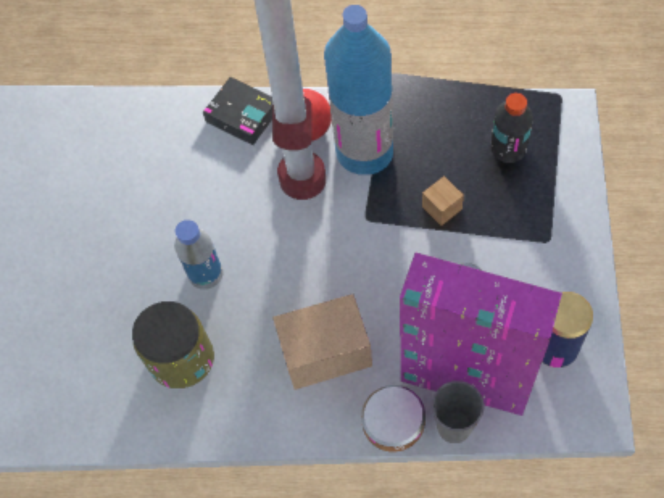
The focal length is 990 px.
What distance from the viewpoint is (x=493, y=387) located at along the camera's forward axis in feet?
4.123

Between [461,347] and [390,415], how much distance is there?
182 millimetres

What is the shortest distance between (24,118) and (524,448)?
89.9 centimetres

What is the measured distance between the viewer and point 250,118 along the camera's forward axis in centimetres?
153.2

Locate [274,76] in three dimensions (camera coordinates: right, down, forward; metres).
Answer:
(-0.068, -0.212, 1.253)

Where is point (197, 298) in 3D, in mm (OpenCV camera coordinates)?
(-187, 71, 1434)

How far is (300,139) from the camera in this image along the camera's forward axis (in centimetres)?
135.7

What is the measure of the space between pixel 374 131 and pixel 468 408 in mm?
411

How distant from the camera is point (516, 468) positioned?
2.139 meters

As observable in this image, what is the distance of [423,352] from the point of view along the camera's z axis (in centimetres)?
122.7

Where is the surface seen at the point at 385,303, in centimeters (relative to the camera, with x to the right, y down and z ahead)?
(7.7, 7.8, 141.0)

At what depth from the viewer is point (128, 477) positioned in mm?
2198

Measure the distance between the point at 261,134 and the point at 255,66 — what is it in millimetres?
1163

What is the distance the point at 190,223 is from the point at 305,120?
20.3cm

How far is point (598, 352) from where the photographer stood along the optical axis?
1354 mm

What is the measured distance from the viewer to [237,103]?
60.83 inches

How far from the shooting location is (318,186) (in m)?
1.474
